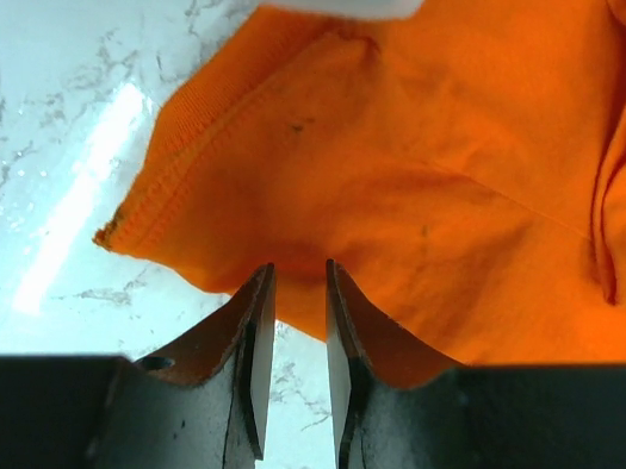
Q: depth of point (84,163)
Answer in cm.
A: ~14.4 centimeters
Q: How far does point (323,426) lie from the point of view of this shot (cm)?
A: ~18.8 centimeters
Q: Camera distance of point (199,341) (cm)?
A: ~8.7 centimeters
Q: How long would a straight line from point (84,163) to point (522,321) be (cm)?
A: ~16.7 centimeters
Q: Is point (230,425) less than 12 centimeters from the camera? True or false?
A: true
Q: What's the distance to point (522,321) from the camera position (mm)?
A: ~182 millimeters
